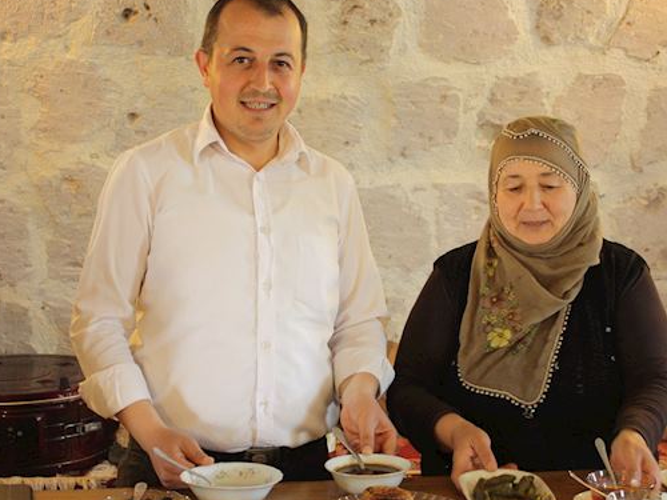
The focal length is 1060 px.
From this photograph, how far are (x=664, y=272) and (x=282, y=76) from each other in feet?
7.52

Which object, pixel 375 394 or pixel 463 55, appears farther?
pixel 463 55

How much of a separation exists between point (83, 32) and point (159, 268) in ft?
5.68

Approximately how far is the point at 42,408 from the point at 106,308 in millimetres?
1170

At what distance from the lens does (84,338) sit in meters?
2.12

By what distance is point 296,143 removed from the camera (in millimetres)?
2262

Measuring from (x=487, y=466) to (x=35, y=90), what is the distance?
2.29 metres

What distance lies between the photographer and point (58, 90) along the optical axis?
11.9 ft

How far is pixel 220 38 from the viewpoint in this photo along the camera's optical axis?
2175mm

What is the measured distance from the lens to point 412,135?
3785 millimetres

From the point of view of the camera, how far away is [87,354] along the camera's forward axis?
2.11 metres

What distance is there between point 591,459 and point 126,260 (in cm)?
107

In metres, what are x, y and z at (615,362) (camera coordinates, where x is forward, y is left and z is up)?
(2.30, -0.62, -0.25)

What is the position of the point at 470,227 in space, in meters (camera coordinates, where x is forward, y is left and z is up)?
(3.86, -0.50, 0.08)

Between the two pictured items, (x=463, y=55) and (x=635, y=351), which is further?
(x=463, y=55)

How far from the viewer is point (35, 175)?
3667 mm

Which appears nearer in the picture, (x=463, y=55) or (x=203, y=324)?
(x=203, y=324)

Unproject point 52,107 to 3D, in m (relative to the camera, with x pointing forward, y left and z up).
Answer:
(3.64, 0.95, 0.48)

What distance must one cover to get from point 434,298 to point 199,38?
1644mm

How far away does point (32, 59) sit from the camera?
3614 mm

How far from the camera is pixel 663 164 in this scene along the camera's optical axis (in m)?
3.90
